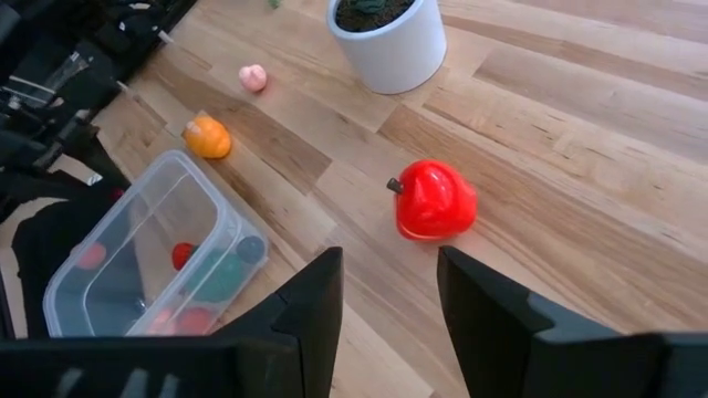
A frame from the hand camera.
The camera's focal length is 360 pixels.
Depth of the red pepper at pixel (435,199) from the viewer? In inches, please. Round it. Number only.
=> 9
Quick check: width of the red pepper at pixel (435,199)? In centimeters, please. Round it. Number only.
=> 6
